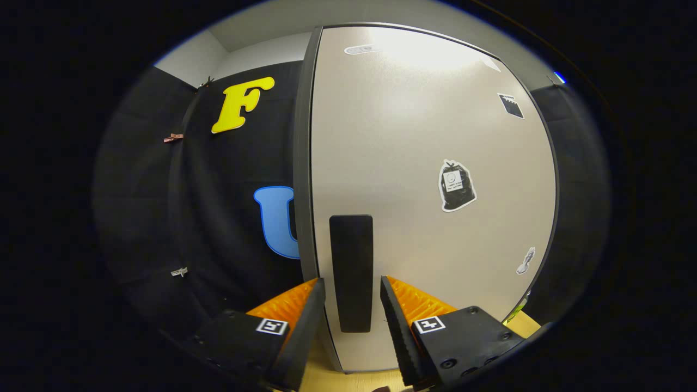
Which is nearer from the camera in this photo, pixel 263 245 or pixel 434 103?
pixel 434 103

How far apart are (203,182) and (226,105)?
0.45 meters

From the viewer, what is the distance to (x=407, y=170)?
159 mm

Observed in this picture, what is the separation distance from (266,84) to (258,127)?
28.3cm

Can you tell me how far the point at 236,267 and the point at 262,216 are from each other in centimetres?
29.5

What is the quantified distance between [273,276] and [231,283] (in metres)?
0.23

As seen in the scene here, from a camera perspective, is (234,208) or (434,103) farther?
(234,208)

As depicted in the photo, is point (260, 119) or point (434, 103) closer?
point (434, 103)

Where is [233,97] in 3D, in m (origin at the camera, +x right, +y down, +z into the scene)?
(-0.591, -0.607, 0.582)

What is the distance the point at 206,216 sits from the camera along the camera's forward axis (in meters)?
0.57

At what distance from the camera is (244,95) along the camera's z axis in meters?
0.59

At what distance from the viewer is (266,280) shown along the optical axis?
24.78 inches

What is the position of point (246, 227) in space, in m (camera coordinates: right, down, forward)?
(-0.425, 0.111, 0.622)

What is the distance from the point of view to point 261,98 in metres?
0.61

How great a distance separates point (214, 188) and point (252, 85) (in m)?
0.60

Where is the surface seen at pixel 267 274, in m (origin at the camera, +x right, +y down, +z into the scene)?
(-0.357, 0.344, 0.632)

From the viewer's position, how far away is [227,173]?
608 millimetres

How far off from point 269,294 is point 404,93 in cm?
87.6

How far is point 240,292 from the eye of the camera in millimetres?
599

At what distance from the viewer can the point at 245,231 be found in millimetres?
620

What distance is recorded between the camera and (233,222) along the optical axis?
610 mm
